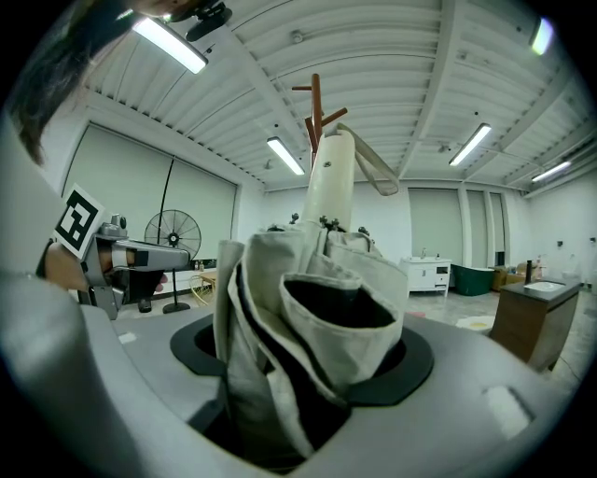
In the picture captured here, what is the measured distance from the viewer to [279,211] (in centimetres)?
404.4

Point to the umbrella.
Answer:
(307, 307)

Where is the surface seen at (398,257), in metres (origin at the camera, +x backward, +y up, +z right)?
(-2.763, -0.530, 2.247)

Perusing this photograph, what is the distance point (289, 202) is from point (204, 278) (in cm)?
285.5

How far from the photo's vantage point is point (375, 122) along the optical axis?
1.62 m

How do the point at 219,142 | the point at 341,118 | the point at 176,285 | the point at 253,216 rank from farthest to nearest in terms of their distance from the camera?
1. the point at 253,216
2. the point at 219,142
3. the point at 176,285
4. the point at 341,118

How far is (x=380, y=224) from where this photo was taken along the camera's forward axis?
9.843 ft

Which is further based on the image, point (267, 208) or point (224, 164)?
point (267, 208)

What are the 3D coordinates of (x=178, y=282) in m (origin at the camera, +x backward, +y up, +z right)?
(-1.959, -0.855, -2.101)

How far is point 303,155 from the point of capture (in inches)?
105.23

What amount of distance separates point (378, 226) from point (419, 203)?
3.874ft

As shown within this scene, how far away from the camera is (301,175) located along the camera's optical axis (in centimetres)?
357.3

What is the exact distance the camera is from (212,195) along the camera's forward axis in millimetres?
2811

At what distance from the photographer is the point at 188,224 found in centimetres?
164.9

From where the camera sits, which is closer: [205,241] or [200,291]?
[200,291]

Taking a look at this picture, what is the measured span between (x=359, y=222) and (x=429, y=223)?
1.69m

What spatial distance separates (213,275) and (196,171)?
212.4cm

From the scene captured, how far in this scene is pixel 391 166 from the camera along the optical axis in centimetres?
268.7
